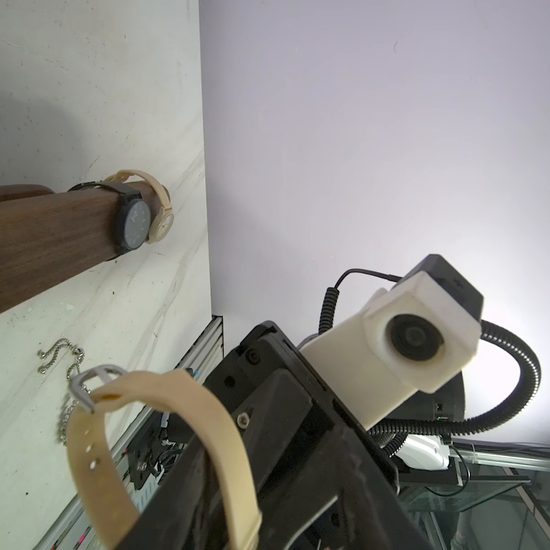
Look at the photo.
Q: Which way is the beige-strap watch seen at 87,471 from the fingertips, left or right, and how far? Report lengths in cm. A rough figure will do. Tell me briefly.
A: About 6 centimetres left.
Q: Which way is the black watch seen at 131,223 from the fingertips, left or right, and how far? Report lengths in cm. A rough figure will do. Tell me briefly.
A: About 12 centimetres left.
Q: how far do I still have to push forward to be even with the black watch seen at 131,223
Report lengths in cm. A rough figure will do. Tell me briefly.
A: About 17 centimetres along the axis.
